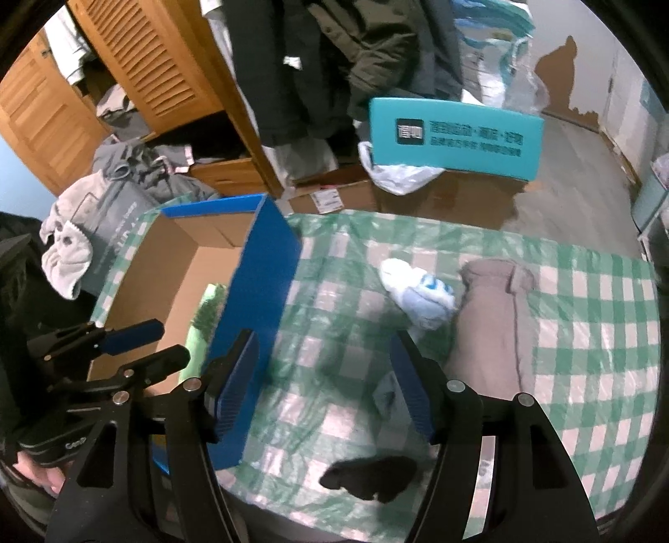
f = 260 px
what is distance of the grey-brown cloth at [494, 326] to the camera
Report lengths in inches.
about 8.4 in

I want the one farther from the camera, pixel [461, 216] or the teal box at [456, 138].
pixel [461, 216]

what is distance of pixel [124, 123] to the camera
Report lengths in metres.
about 0.747 m

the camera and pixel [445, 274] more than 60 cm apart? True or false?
false

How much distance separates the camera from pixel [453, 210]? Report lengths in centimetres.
about 54.1 cm

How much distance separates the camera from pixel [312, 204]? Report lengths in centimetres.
about 73.9 cm

